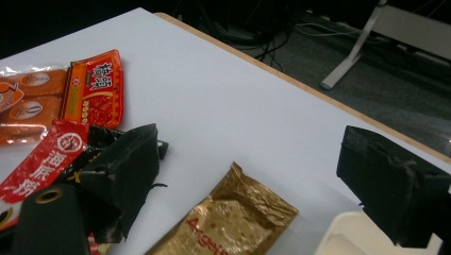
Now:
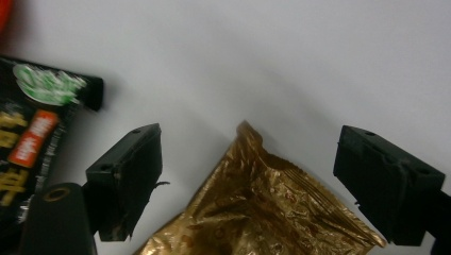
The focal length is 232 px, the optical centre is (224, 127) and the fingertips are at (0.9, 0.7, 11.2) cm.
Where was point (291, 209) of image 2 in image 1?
[257, 201]
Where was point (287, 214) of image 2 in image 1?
[255, 203]
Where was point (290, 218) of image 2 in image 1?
[256, 204]
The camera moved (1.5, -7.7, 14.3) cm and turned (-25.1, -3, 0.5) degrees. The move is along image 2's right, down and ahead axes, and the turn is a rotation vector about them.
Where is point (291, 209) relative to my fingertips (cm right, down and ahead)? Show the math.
In image 1: (257, 201)
Lens distortion: small
With the camera's turn undone = (257, 201) rotated by (25.1, 3, -0.5) degrees = (268, 97)
Shift in y = 97 - 209 = -112 px
Pixels from centre = 97 - 127 = -30 px
Depth = (focal length * move down - pixels from centre * move ahead) / shift = (232 * (-7.7) - (-30) * 14.3) / (-112) = (-1786.4 - (-429)) / (-112) = -1357.4 / (-112) = 12.1 cm
Right of the camera = (x - centre x) * depth / focal length = (291 - 224) * 12.1 / 232 = 3.5 cm
Down from the camera = (y - centre y) * depth / focal length = (209 - 127) * 12.1 / 232 = 4.3 cm
From the fingertips = (right, down, depth) - fingertips = (3.5, 4.3, 12.1) - (0.9, 0.7, 11.2) = (2.6, 3.6, 0.9) cm
Between the fingers? no
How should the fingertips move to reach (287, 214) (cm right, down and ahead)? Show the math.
In image 1: (255, 203)
Lens distortion: small
With the camera's turn undone = (255, 203) rotated by (25.1, 3, -0.5) degrees = (266, 99)
Shift in y = 99 - 214 = -115 px
Pixels from centre = 99 - 127 = -28 px
Depth = (focal length * move down - pixels from centre * move ahead) / shift = (232 * (-7.7) - (-28) * 14.3) / (-115) = (-1786.4 - (-400.4)) / (-115) = -1386 / (-115) = 12.1 cm
Right of the camera = (x - centre x) * depth / focal length = (287 - 224) * 12.1 / 232 = 3.3 cm
Down from the camera = (y - centre y) * depth / focal length = (214 - 127) * 12.1 / 232 = 4.5 cm
From the fingertips = (right, down, depth) - fingertips = (3.3, 4.5, 12.1) - (0.9, 0.7, 11.2) = (2.4, 3.8, 0.9) cm
Between the fingers? no
